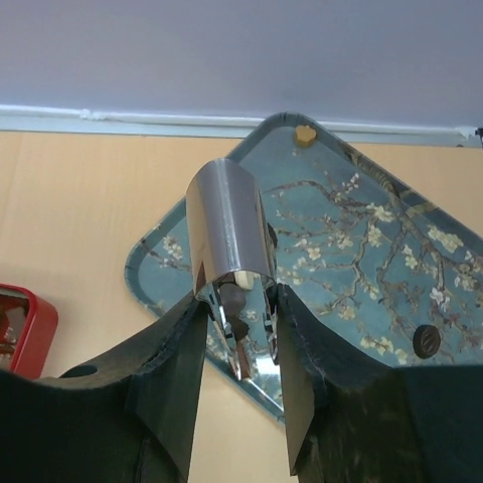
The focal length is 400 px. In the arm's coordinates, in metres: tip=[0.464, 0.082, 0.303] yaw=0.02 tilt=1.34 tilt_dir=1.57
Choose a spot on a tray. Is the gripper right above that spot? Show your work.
Tray: at (374, 243)
Spot straight below the gripper: (241, 295)
Error right in the image ≈ 0.166 m
Error up in the image ≈ 0.157 m
Image right, in the arm's axes = (cos(yaw), sin(yaw)) = (cos(0.02), sin(0.02)) = (1.000, 0.020)
Image up, in the arm's axes = (-sin(yaw), cos(yaw)) = (-0.020, 1.000)
Move = error right × image right + error up × image up = 0.166 × (1.000, 0.020) + 0.157 × (-0.020, 1.000) = (0.163, 0.160) m
New position = tip + move = (0.464, 0.082) + (0.163, 0.160) = (0.627, 0.242) m
Length of the move = √(0.163² + 0.160²) = 0.228 m
Lined up (within 0.02 m)? 0.228 ≥ 0.02, so no
